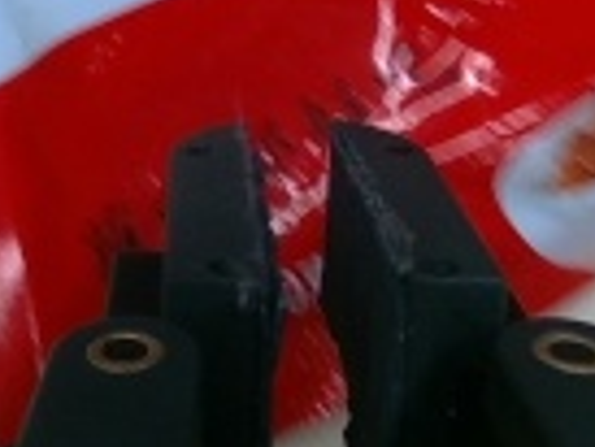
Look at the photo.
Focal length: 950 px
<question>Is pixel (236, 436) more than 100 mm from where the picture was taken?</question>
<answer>Nope</answer>
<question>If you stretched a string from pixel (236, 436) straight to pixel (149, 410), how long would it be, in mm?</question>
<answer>17 mm</answer>
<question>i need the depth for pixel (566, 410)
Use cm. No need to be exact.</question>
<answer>7 cm</answer>
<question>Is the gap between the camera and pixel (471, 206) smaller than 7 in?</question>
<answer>Yep</answer>
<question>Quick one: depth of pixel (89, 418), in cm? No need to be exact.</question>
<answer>7 cm</answer>
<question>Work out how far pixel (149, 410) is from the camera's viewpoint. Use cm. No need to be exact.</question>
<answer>7 cm</answer>
